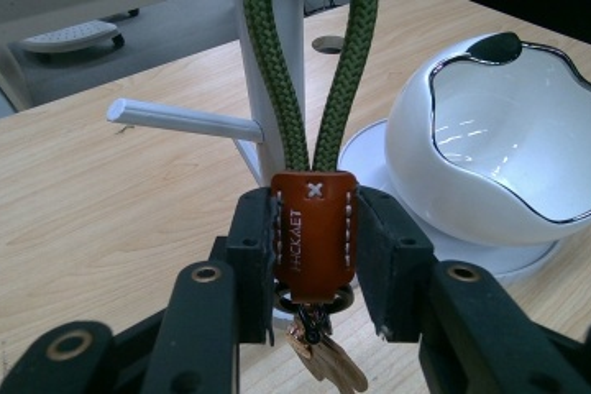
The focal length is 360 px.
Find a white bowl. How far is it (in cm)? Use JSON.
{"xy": [506, 128], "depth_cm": 25.0}
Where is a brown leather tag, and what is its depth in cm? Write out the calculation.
Position in the image: (314, 237)
Endpoints: (313, 173), (313, 302)
Apparent size = 302 - 173 = 129 px
Physical size: about 3.5 cm
Depth = focal length * physical size / apparent size = 360 * 3.5 / 129 = 9.8 cm
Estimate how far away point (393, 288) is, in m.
0.08
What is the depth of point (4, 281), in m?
0.25
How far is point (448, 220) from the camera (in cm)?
20.6
